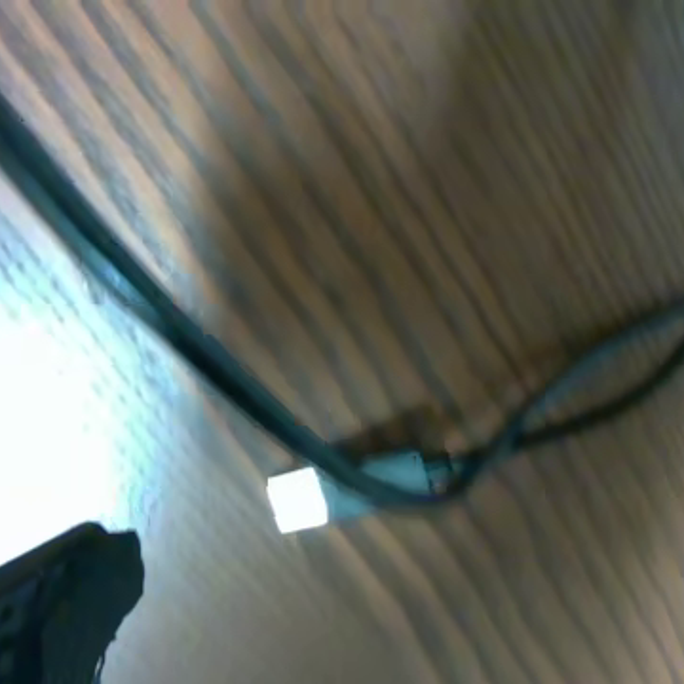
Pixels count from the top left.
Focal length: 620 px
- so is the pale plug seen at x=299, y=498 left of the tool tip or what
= yes
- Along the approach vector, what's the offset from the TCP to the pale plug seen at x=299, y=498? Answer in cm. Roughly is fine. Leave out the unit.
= 5
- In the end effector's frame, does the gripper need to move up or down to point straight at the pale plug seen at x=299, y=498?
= down
